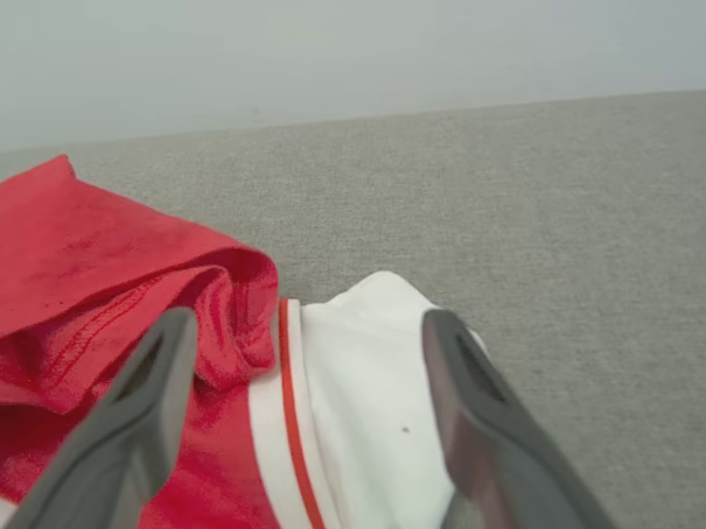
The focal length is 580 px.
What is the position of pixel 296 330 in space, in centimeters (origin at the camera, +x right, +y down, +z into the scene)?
(-2.0, 2.4, 20.3)

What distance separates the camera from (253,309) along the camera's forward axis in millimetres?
209

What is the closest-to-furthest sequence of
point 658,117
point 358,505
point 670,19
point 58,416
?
point 358,505 < point 58,416 < point 658,117 < point 670,19

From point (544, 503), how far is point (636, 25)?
1.898 feet

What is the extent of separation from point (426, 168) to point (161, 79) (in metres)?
0.36

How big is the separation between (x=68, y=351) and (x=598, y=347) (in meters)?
0.19

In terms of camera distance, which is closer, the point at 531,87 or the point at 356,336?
the point at 356,336

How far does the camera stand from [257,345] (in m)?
0.18

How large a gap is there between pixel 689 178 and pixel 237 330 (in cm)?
25.3

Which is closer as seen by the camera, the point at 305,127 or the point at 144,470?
the point at 144,470

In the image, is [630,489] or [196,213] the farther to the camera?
[196,213]

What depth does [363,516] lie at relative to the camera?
0.15 meters

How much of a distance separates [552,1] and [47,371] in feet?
1.71

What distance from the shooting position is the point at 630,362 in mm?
215

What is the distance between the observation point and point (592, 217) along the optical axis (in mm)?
286

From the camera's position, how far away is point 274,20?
1.778 ft

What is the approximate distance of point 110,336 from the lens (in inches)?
7.26

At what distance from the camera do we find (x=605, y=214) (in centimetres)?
28.7

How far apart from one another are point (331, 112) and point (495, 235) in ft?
1.17

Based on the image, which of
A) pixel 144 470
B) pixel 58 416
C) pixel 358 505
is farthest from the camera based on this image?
pixel 58 416

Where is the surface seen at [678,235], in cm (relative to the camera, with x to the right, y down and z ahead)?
(14.8, -1.3, 27.2)

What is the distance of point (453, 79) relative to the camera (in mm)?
573

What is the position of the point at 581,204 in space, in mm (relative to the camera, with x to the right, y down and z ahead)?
(114, -30, 297)
